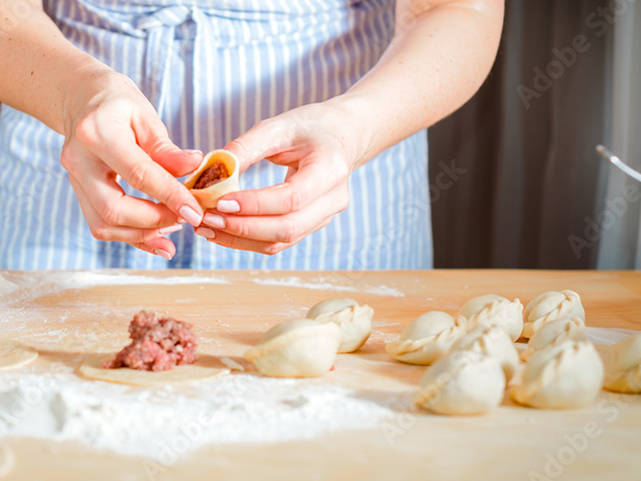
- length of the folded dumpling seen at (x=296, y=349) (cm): 5.7
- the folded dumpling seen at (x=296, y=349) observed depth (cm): 84.6
